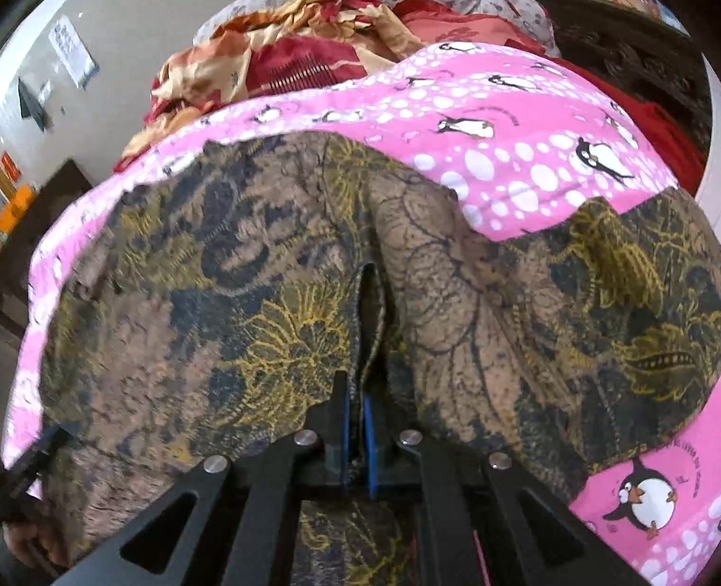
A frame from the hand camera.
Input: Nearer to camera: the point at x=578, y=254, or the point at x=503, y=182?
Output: The point at x=578, y=254
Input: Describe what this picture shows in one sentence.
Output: A black gripper is at a dark, floral-patterned garment spread out on a pink sheet with cartoon penguins, with more bunched-up fabric behind it.
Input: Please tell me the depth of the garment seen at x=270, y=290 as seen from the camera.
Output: 16.0 centimetres
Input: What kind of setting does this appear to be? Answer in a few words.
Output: Indoors, on a bed
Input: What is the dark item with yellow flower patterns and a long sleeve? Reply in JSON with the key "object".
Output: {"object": "garment"}
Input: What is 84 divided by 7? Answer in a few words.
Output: Twelve
